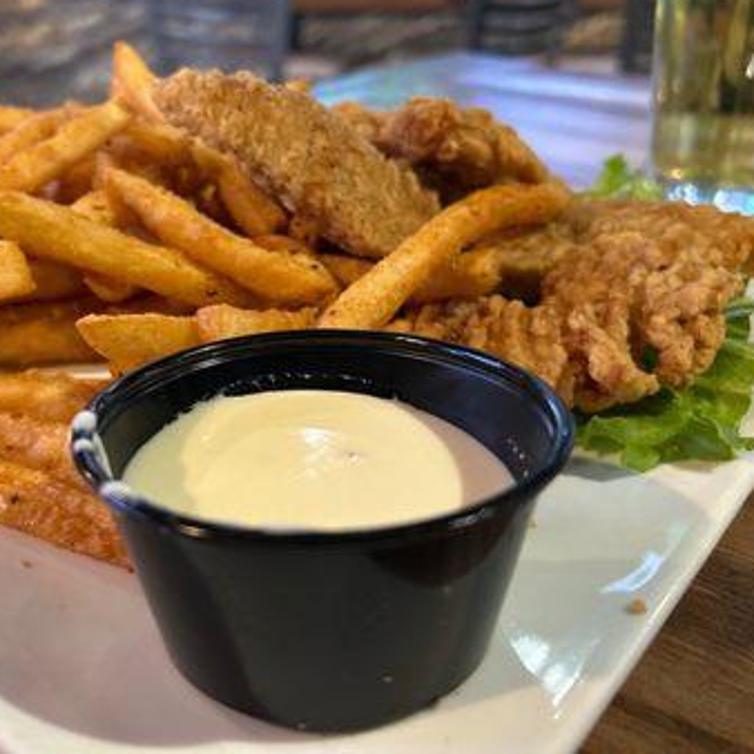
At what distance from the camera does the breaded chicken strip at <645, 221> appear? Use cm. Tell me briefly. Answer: Its depth is about 31.3 cm.
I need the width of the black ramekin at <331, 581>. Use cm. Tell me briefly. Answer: Approximately 5.9 cm.
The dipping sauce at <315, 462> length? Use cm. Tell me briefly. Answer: It measures roughly 5.3 cm.
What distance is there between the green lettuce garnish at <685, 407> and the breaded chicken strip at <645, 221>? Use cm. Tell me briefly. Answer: Close to 5.2 cm.
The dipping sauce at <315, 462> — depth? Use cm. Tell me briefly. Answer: The depth is 22.4 cm.
